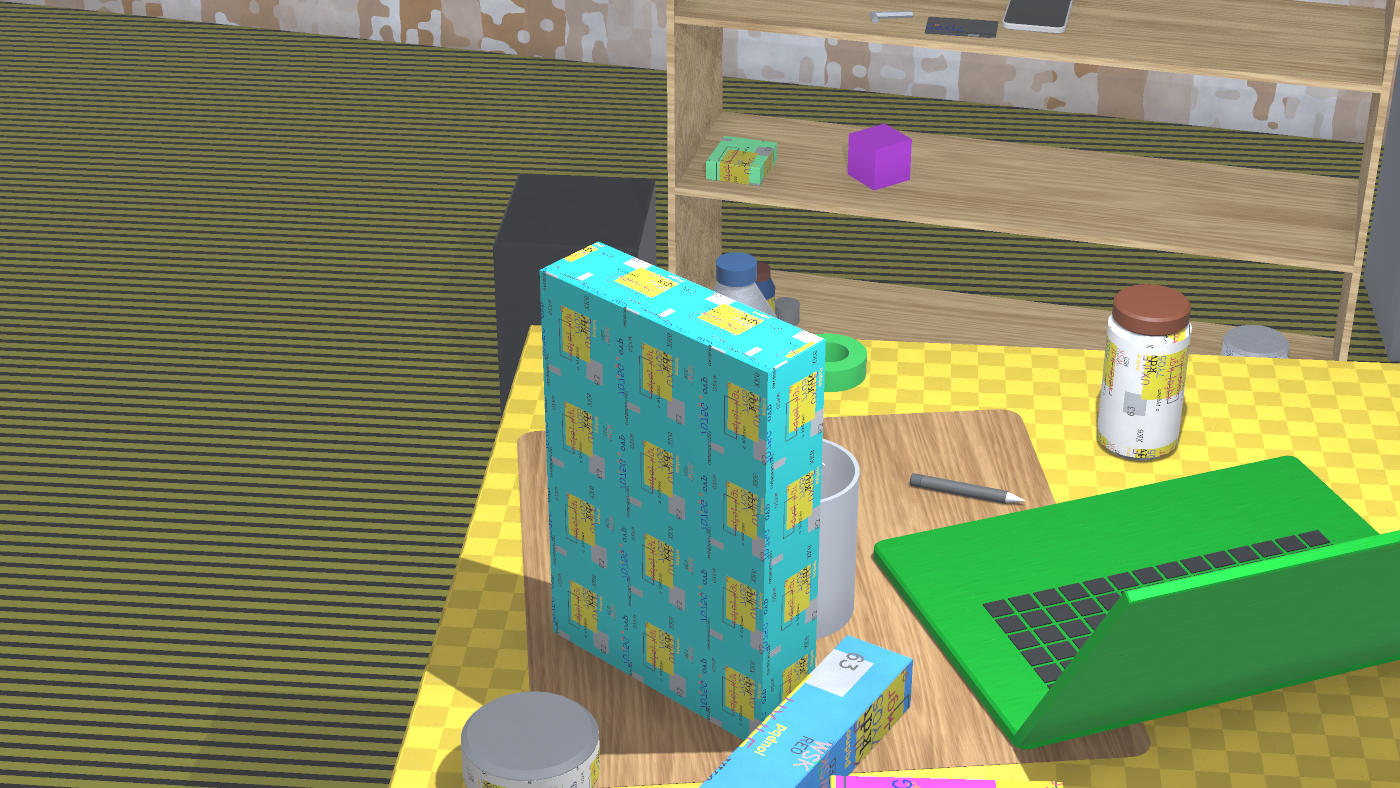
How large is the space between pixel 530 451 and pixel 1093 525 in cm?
42.6

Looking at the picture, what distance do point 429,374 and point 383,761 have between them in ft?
2.976

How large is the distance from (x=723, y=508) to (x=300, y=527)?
1900 millimetres

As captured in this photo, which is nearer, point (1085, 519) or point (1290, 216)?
point (1085, 519)

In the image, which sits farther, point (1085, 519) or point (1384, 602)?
point (1085, 519)

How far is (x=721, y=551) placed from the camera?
4.806 feet

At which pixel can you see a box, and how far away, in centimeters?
(682,483), 146.5 centimeters

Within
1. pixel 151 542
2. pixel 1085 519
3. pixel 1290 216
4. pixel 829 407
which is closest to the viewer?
pixel 1085 519

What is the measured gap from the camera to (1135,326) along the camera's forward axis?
5.751 ft

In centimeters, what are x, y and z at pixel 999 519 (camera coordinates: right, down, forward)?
(21.4, 9.0, 171.9)

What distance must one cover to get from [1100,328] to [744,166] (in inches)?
21.66

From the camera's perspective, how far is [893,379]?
6.280 ft

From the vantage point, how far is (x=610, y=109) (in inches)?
175.35

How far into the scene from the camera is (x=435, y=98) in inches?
177.03

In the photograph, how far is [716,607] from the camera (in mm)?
1489

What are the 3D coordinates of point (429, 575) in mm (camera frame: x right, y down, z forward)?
(-356, 239, 3164)

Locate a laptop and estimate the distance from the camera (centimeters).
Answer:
(1163, 635), 139.7 centimeters

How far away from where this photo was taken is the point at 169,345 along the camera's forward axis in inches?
145.31

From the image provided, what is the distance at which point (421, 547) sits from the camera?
3.220 metres
